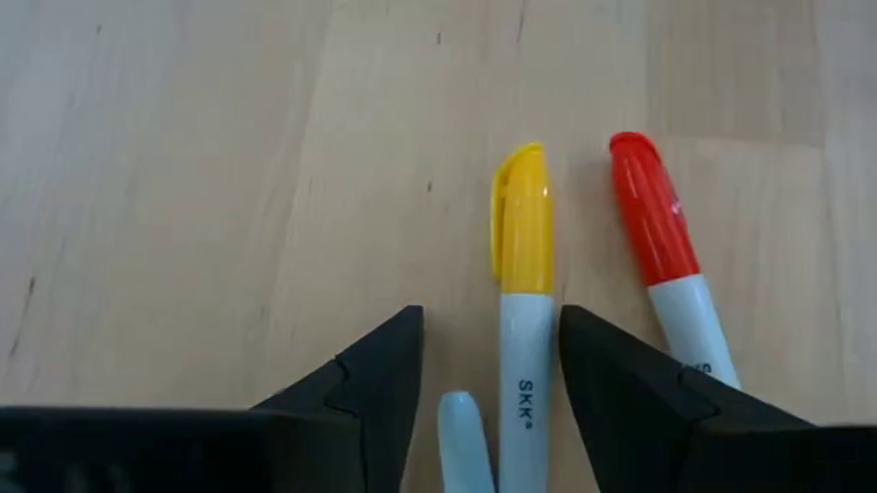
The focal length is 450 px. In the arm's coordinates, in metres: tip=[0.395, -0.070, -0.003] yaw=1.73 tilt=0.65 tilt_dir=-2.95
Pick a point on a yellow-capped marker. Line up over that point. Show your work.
Yellow-capped marker: at (522, 260)
Where the gripper would land: (483, 328)
Gap right in the image ~ 0.008 m
Gap up in the image ~ 0.014 m
Image right, in the arm's axes = (cos(yaw), sin(yaw)) = (cos(1.73), sin(1.73)) = (-0.159, 0.987)
Image up, in the arm's axes = (-sin(yaw), cos(yaw)) = (-0.987, -0.159)
Move = gap right * image right + gap up * image up = 0.008 * (-0.159, 0.987) + 0.014 * (-0.987, -0.159) = (-0.015, 0.006) m
Target = tip + move = (0.395, -0.070) + (-0.015, 0.006) = (0.380, -0.064) m
Length of the move = sqrt((-0.015)**2 + 0.006**2) = 0.016 m
Already lined up (within 0.02 m)? 0.016 < 0.02, so yes
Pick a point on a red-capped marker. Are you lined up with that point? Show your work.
Red-capped marker: at (658, 234)
Where the gripper would land: (483, 328)
Gap right in the image ~ 0.040 m
Gap up in the image ~ 0.019 m
Image right, in the arm's axes = (cos(yaw), sin(yaw)) = (cos(1.73), sin(1.73)) = (-0.159, 0.987)
Image up, in the arm's axes = (-sin(yaw), cos(yaw)) = (-0.987, -0.159)
Move = gap right * image right + gap up * image up = 0.040 * (-0.159, 0.987) + 0.019 * (-0.987, -0.159) = (-0.025, 0.036) m
Target = tip + move = (0.395, -0.070) + (-0.025, 0.036) = (0.370, -0.034) m
Length of the move = sqrt((-0.025)**2 + 0.036**2) = 0.044 m
Lined up (within 0.02 m)? 0.044 >= 0.02, so no
